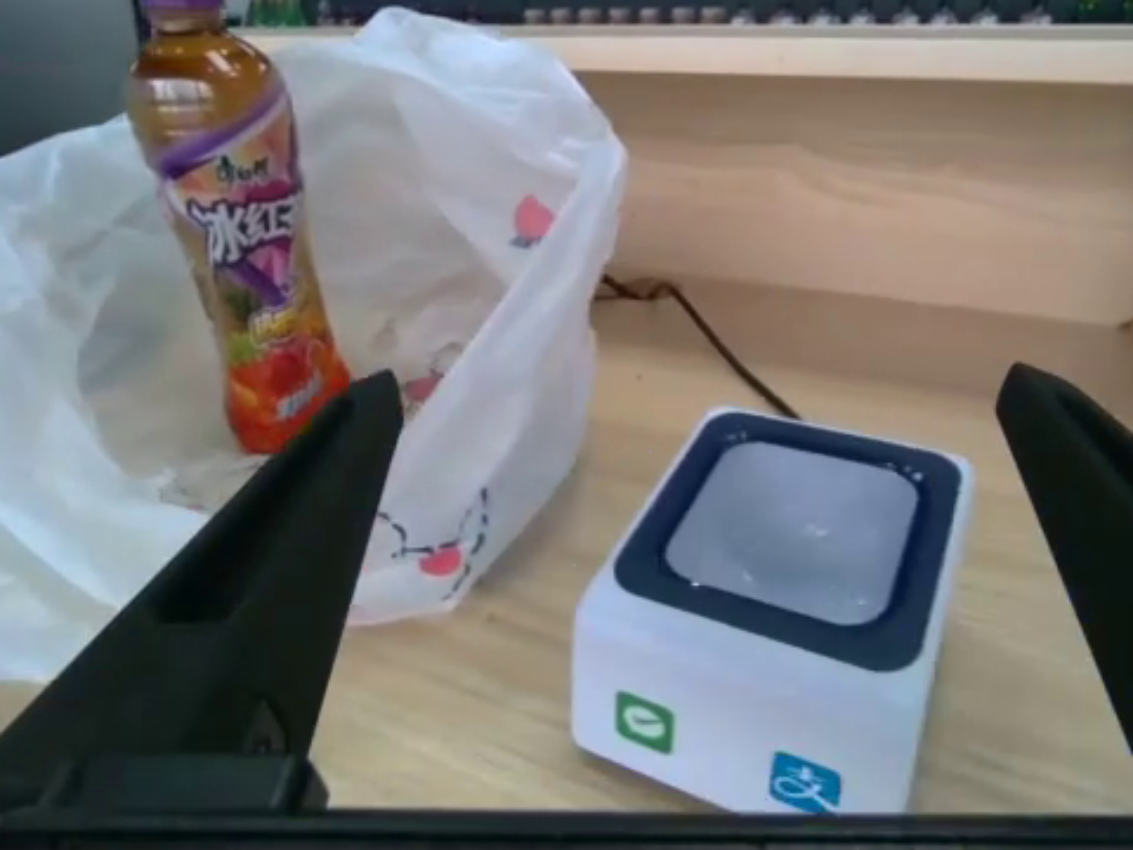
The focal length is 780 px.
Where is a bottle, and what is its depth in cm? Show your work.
Position in the image: (208, 97)
Edges: (178, 236), (304, 195)
Span in pixels = √((304 − 178)² + (236 − 195)²) = 133 px
Real span ≈ 5.8 cm
Depth = focal length × real span / span in pixels = 780 × 5.8 / 133 = 34.0 cm
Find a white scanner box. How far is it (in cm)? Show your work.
Position in the image: (758, 624)
Edges: (594, 578), (937, 652)
Span in pixels = √((937 − 594)² + (652 − 578)²) = 351 px
Real span ≈ 9.8 cm
Depth = focal length × real span / span in pixels = 780 × 9.8 / 351 = 21.8 cm
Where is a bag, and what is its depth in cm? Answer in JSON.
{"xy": [459, 145], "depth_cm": 38.7}
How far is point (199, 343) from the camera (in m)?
0.489
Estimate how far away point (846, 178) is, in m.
0.546
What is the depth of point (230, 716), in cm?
7.2
